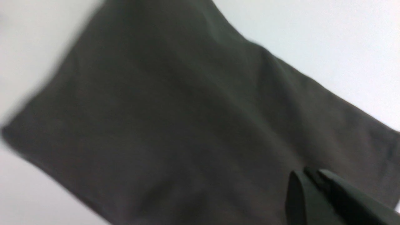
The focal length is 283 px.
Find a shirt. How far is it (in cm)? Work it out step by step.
Position in the image: (174, 118)
Endpoints: (18, 112), (364, 112)
Span in pixels = 364 - 18 = 346 px
True span: about 36.0 cm
Distance = focal length * true span / span in pixels = 283 * 36.0 / 346 = 29.4 cm
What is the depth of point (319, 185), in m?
0.10
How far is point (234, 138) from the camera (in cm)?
28.7
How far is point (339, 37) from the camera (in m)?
0.33
